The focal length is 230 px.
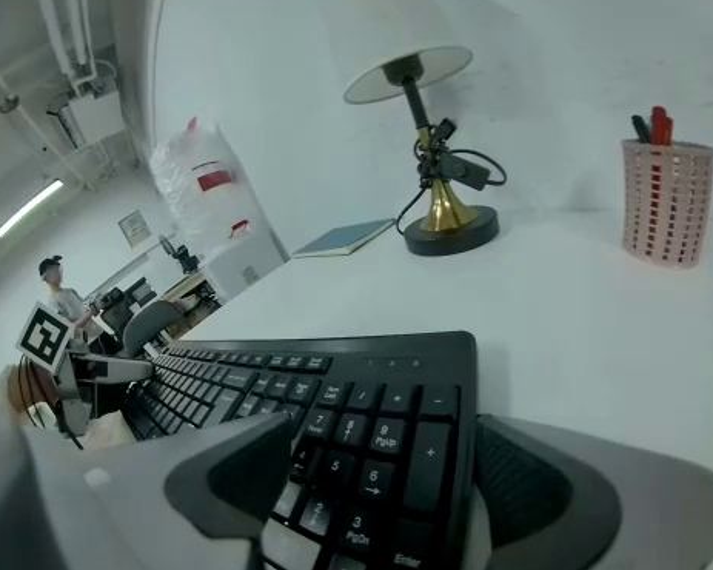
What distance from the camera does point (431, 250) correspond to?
0.926 ft

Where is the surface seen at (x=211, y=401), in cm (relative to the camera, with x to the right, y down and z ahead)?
(-10.1, 7.8, 13.9)

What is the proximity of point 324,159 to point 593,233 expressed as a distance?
21.26 inches

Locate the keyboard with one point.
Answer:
(271,368)

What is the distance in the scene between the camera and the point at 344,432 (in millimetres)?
101

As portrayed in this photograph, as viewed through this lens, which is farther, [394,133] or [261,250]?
[261,250]

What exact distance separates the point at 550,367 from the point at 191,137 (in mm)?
1180

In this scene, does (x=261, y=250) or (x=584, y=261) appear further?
(x=261, y=250)

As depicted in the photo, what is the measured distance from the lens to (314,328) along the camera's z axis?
25.0 cm

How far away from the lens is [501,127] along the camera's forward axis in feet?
0.840

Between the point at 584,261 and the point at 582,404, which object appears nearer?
the point at 582,404

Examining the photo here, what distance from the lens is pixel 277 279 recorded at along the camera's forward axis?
1.531 ft

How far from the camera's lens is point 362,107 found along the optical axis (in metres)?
0.384

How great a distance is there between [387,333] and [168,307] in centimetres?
172.4

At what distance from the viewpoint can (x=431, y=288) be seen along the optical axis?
226 millimetres

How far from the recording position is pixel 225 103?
664 mm

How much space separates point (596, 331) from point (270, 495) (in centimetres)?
20.4

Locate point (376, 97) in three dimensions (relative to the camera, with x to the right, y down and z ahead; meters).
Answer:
(0.022, -0.259, 0.275)
